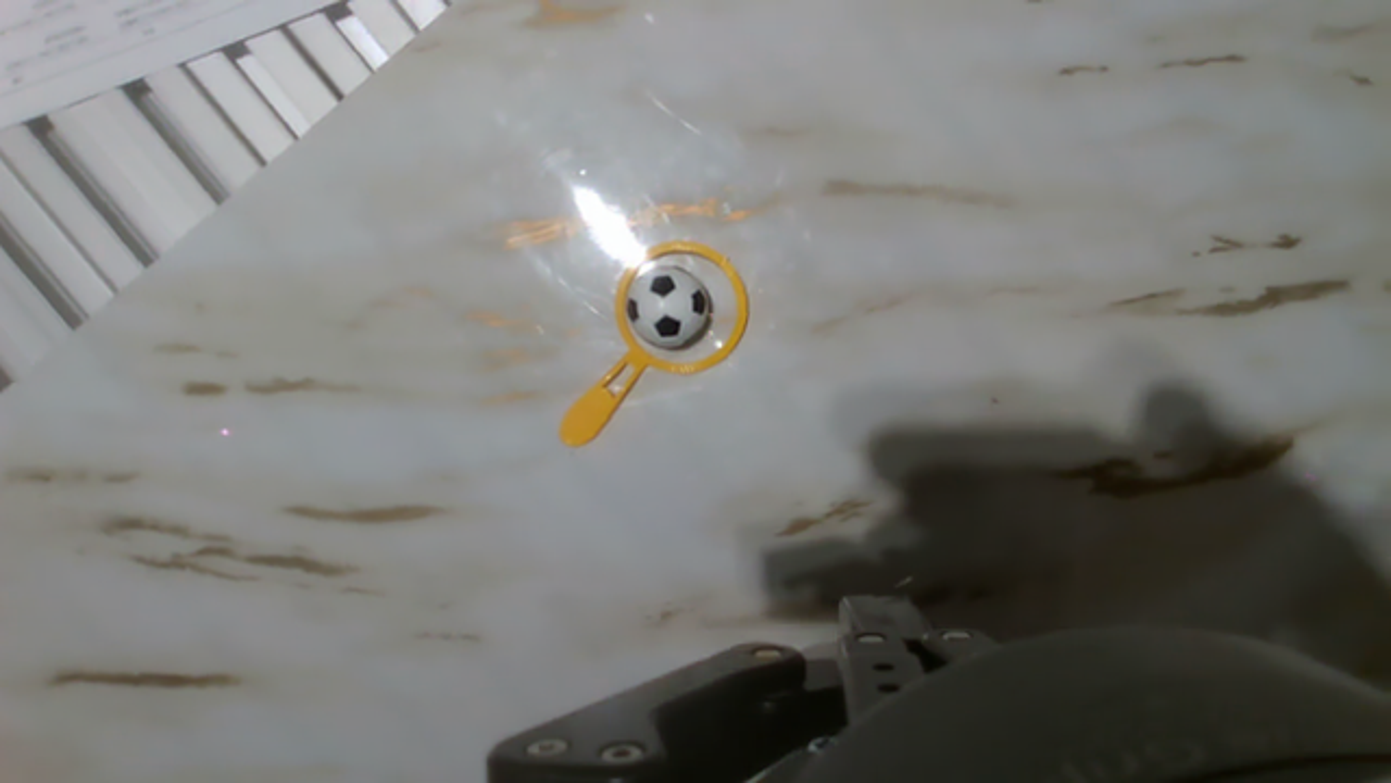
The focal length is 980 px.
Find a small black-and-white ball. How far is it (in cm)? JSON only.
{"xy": [668, 296], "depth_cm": 41.4}
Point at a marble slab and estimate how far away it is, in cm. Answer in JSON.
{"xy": [1035, 425], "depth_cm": 45.0}
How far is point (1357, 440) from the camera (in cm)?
44.9
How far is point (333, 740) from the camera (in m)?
0.463
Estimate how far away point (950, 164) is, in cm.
44.1
